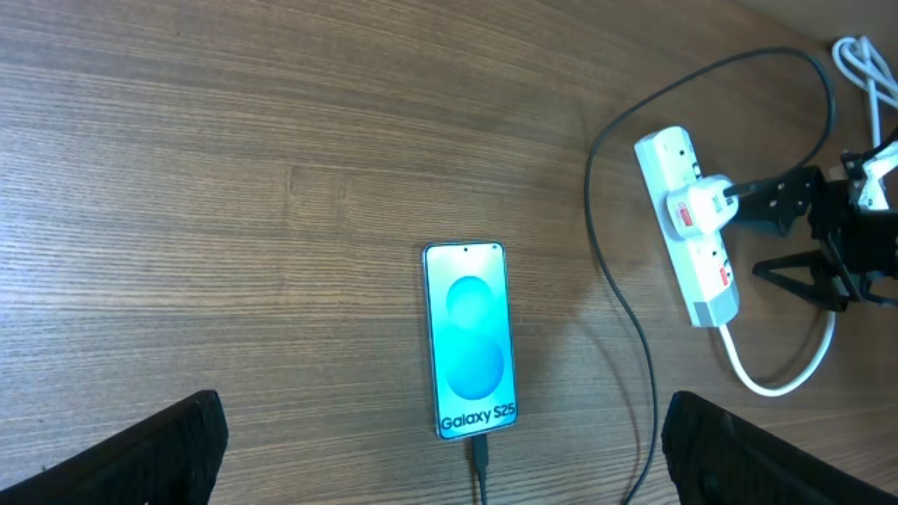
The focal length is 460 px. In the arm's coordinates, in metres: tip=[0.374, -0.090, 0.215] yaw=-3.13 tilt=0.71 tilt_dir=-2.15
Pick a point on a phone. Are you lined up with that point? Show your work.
Phone: pixel (466, 279)
Where the gripper would land if it went straight down: (300, 338)
Error right in the image ≈ 0.122 m
Error up in the image ≈ 0.043 m
Image right, in the arm's axes = (cos(yaw), sin(yaw)) = (cos(-3.13), sin(-3.13)) = (-1.000, -0.012)
Image up, in the arm's axes = (-sin(yaw), cos(yaw)) = (0.012, -1.000)
Move = error right × image right + error up × image up = 0.122 × (-1.000, -0.012) + 0.043 × (0.012, -1.000) = (-0.121, -0.044) m
Goal = tip + move = (0.374, -0.090) + (-0.121, -0.044) = (0.253, -0.134) m
Distance to move = √((-0.121)² + (-0.044)²) = 0.129 m
Lined up (within 0.02 m)? 0.129 ≥ 0.02, so no
